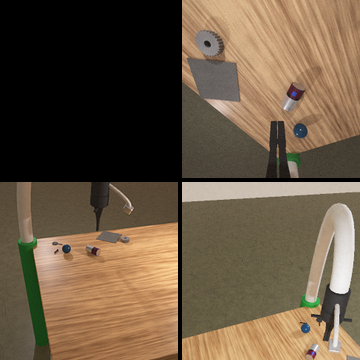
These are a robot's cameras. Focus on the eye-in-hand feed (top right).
How far apart are the jaw tips and the ball @ (300,130)? (Unit: mm) Roughly is fine.
141 mm
How far left or right, up or down, and forward or back must the fingertips move to reach the tile @ (215,79)? (Unit: mm) Roughly is fine.
left 142 mm, then up 31 mm, then forward 99 mm
How far to the side of the end effector does the gear @ (206,45) lie? (Unit: mm) Roughly is fine.
left 131 mm
Work out whether, in its camera frame, the gripper shifts up or down to point straight at the gear @ (206,45).
up
How far would my fingertips travel in a straight line to get to the battery @ (293,96)? (Unit: mm) Roughly is fine.
75 mm
